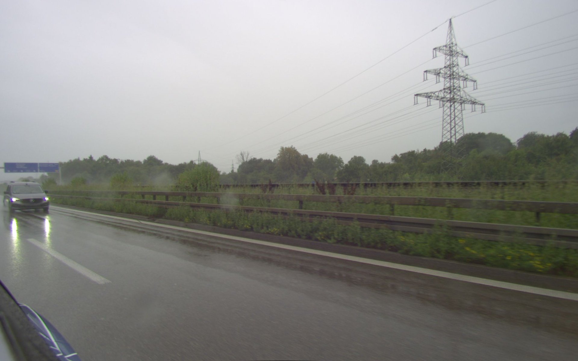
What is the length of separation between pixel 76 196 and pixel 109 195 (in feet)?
22.6

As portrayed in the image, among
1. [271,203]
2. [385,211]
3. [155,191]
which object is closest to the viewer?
[385,211]

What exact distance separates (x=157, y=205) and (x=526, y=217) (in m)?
13.1

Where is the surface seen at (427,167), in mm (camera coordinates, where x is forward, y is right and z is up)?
(73397, 34937, 2896)

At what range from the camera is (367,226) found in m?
6.92

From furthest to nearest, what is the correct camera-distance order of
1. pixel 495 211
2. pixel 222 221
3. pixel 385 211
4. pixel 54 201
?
1. pixel 54 201
2. pixel 222 221
3. pixel 385 211
4. pixel 495 211

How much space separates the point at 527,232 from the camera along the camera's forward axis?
499 centimetres

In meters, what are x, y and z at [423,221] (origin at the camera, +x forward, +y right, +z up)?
(6.12, 2.82, -0.83)

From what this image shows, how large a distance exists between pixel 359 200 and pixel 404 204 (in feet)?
3.38

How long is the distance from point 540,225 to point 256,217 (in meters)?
6.60

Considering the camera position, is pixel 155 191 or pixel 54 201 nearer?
pixel 155 191

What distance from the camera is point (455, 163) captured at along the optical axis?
2733 inches

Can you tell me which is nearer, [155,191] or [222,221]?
[222,221]

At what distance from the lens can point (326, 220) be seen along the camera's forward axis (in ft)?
25.2

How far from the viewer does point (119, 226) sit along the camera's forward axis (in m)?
16.0

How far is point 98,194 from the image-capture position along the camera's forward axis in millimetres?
19262

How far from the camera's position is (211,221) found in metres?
10.6

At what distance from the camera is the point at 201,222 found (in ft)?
36.4

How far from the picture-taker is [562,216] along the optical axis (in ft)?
17.1

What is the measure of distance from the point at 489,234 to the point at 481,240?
0.56 ft

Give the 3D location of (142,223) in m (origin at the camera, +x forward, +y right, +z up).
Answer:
(11.87, -5.62, -1.68)

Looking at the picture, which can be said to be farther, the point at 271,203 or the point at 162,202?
the point at 162,202

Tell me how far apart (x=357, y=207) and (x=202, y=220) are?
6.17m
